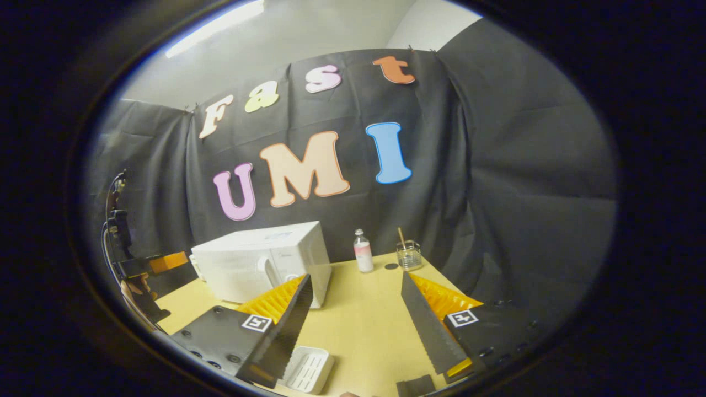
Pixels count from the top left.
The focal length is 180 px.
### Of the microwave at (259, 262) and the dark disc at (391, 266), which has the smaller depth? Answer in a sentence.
Looking at the microwave at (259, 262) and the dark disc at (391, 266), what sits nearer the lens is the microwave.

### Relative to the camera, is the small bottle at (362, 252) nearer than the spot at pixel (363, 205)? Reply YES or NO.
YES

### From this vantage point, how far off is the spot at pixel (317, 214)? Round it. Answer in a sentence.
The spot at pixel (317, 214) has a depth from the camera of 0.76m.

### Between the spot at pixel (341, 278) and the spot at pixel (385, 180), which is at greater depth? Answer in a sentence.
Looking at the spot at pixel (341, 278) and the spot at pixel (385, 180), the one further back is the spot at pixel (385, 180).

